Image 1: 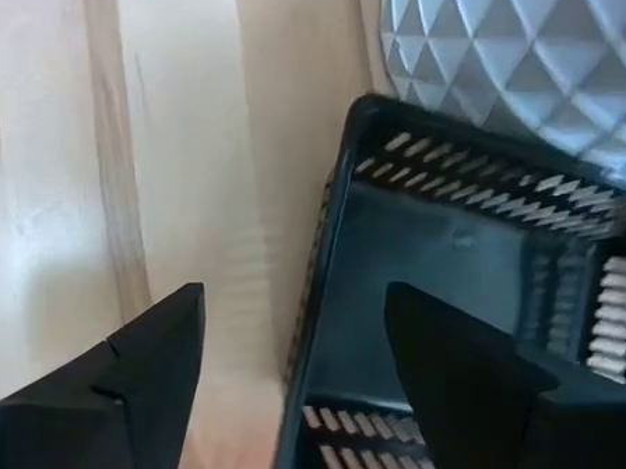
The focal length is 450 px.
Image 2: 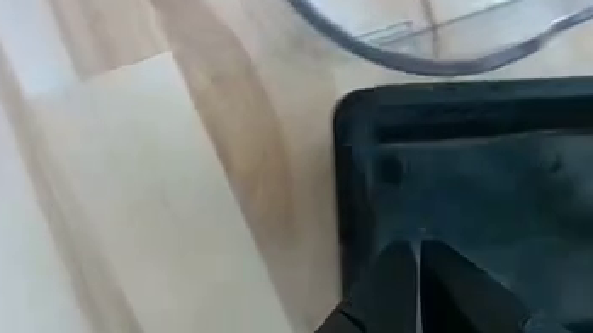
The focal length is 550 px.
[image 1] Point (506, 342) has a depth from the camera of 77 millimetres.
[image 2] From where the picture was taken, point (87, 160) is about 180 millimetres away.
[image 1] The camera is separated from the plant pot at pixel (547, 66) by 124 millimetres.
